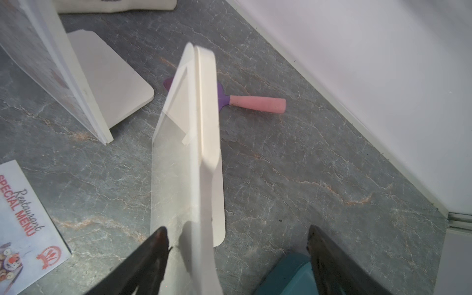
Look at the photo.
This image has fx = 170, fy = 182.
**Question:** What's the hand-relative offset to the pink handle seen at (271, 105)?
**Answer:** Right: 0.058 meters / up: 0.014 meters / forward: 0.229 meters

